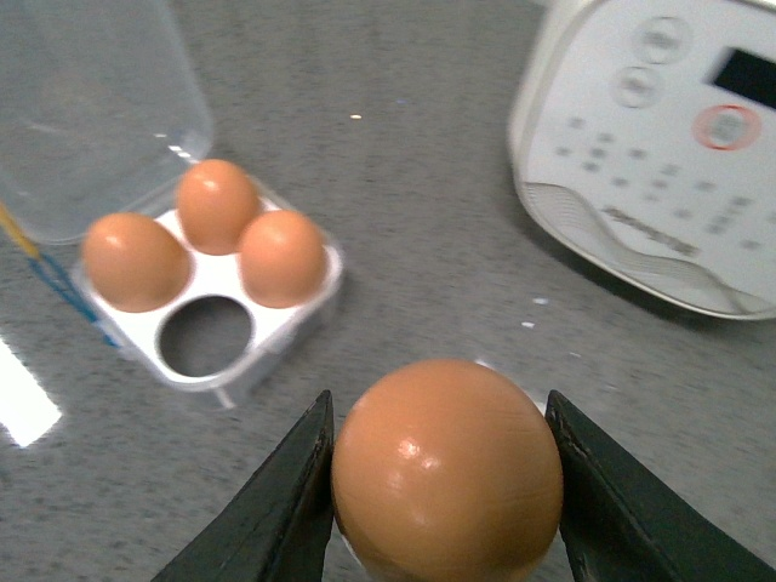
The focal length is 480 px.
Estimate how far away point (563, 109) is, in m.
0.214
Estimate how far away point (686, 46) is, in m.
0.168
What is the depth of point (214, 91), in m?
0.373
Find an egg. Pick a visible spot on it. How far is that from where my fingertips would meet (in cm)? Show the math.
Where the fingertips would meet: at (426, 406), depth ≈ 10.0 cm
Egg: at (449, 478), depth ≈ 7.3 cm
Forward = object depth - fingertip depth = 7.3 - 10.0 = -2.7 cm
Right of the fingertips ≈ 0.1 cm
Down from the fingertips ≈ 0.5 cm
Straight-line distance = √(forward² + right² + down²) = √((-2.7)² + 0.1² + 0.5²) = 2.7 cm
